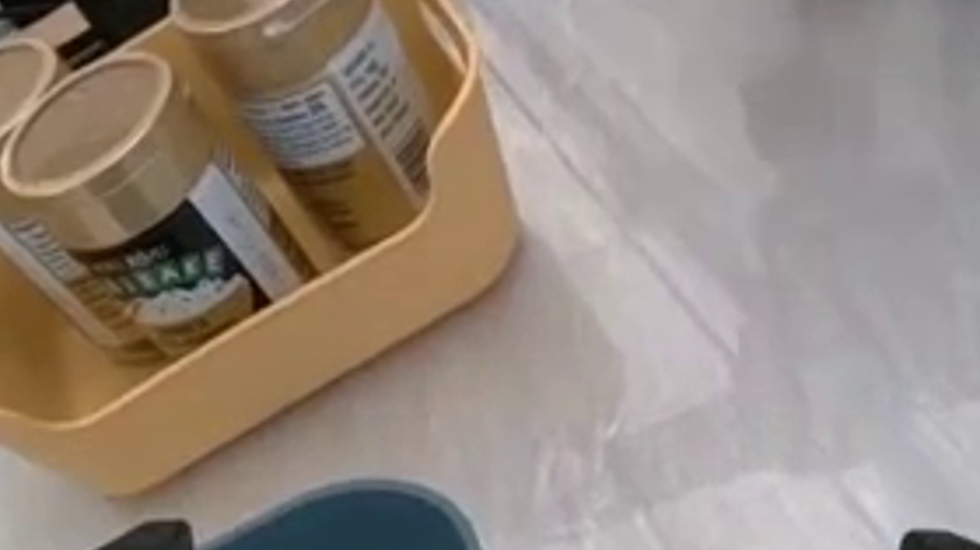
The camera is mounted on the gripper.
[request] Which way, left or right, should the robot turn its wrist to bring the jar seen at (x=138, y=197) to the middle of the picture?
[reply] Left.
[request] To bring the jar to the middle of the view, should the viewport pan left or right?
[reply] Left.
[request] Which way should the yellow bin seen at (x=5, y=373) slide to reach the farther side edge of the photo, right or left?
[reply] Right.
